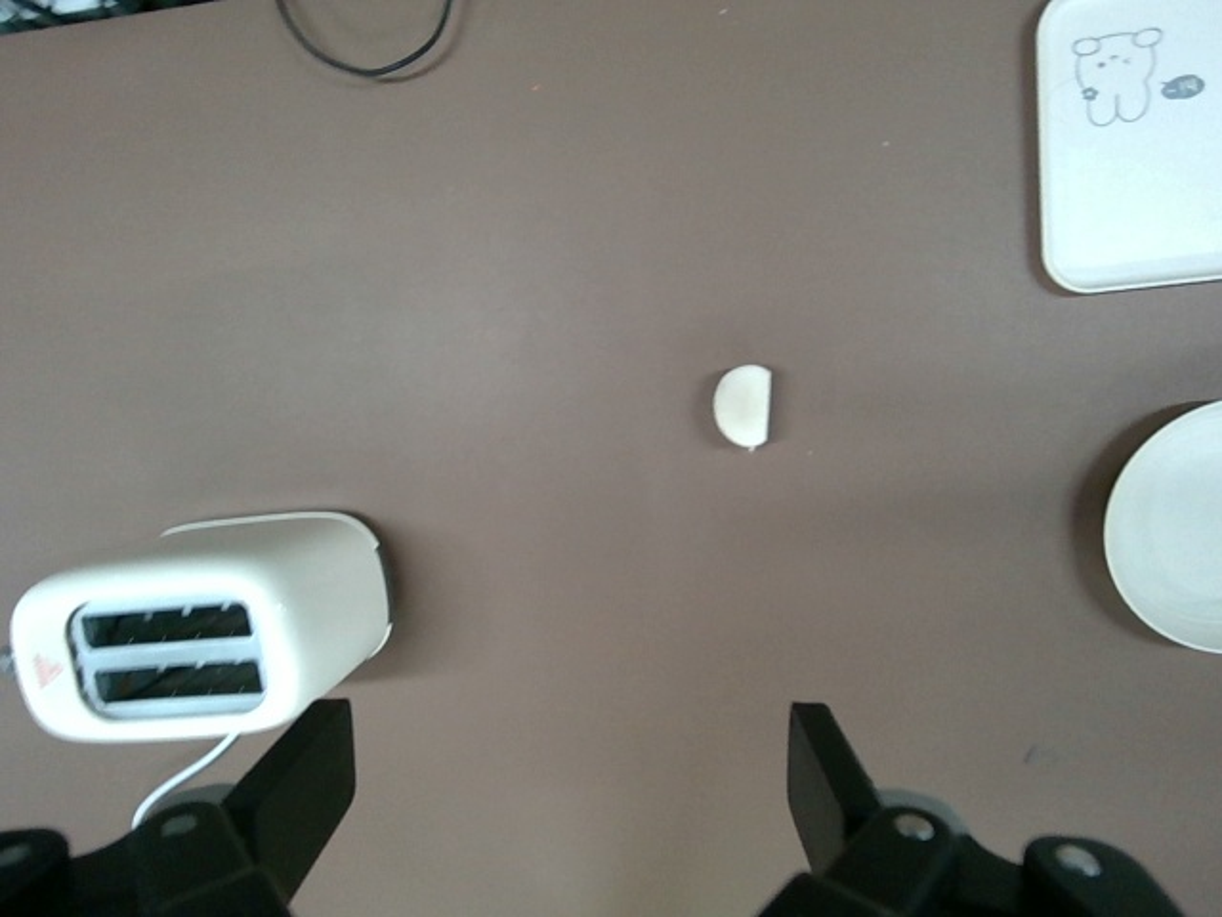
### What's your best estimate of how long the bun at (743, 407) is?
65 millimetres

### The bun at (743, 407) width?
45 millimetres

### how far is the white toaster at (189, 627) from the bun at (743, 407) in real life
460 millimetres

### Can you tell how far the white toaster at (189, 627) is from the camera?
560 millimetres

